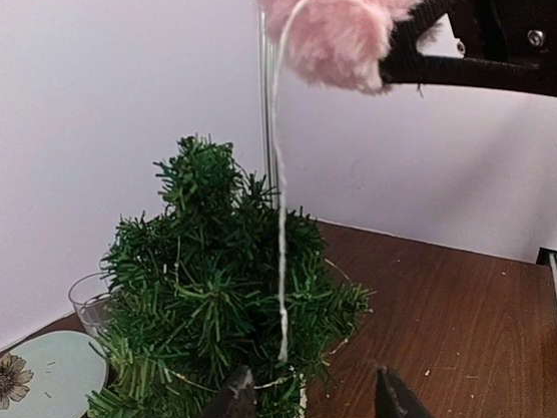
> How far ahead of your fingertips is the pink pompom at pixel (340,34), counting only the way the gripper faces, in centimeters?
I'd say 2.4cm.
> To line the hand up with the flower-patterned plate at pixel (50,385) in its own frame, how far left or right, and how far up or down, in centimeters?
Shift 33.5cm to the left and 24.2cm down.
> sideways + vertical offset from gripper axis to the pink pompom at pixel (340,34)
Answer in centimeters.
It's 0.6cm to the right and 9.4cm up.
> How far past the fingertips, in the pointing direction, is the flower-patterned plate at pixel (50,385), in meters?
Approximately 0.112m.
